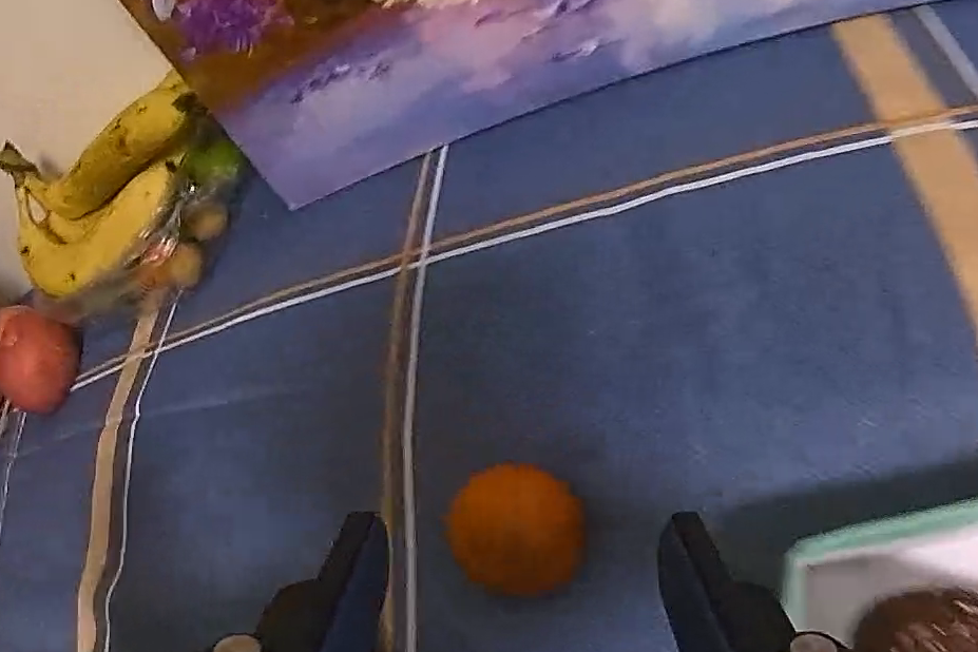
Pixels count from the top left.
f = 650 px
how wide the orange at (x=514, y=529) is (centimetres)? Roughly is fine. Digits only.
4
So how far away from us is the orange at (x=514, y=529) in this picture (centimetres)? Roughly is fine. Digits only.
17
